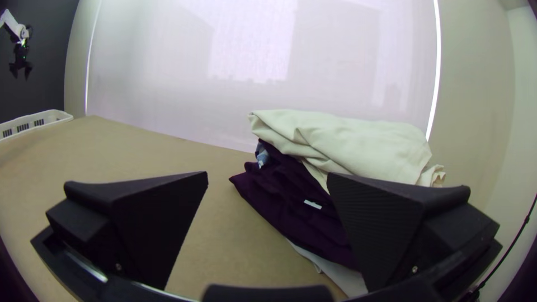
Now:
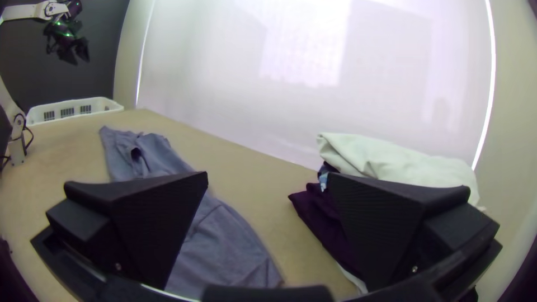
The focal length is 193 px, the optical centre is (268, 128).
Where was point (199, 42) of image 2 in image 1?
[141, 41]
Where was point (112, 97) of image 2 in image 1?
[63, 108]
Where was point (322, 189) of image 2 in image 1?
[260, 167]
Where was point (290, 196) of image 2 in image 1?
[230, 179]
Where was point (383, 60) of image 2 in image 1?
[320, 40]
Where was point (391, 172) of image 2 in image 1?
[321, 135]
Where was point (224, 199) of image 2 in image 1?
hidden
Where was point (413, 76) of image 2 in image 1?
[352, 53]
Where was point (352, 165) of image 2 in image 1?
[283, 136]
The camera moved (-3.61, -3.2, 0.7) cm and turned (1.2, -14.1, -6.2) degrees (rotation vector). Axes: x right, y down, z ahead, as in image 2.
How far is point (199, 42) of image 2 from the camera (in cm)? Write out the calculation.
Match in image 1: (141, 41)
Lens distortion: too large to triangulate
Depth by eye ≈ 80.2 cm
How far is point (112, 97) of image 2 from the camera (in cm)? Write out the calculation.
Match in image 1: (63, 108)
Lens distortion: too large to triangulate
Depth by eye ≈ 132.9 cm
